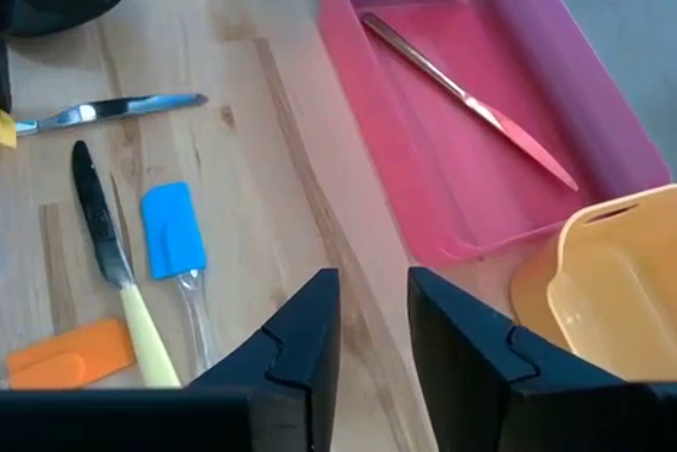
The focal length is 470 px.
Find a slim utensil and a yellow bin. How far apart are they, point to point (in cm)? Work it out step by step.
Slim utensil: at (507, 127), depth ≈ 38.4 cm
Yellow bin: at (648, 292), depth ≈ 35.1 cm
Difference in the image plane ≈ 16.1 cm
Depth difference = 38.4 - 35.1 = 3.3 cm
Distance = √(difference in the image plane² + depth difference²) = √(16.1² + 3.3²) = 16.4 cm
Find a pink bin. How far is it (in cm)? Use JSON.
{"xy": [472, 6], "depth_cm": 44.2}
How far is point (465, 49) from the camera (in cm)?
42.0
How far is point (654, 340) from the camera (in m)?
0.338
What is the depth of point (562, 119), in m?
0.397
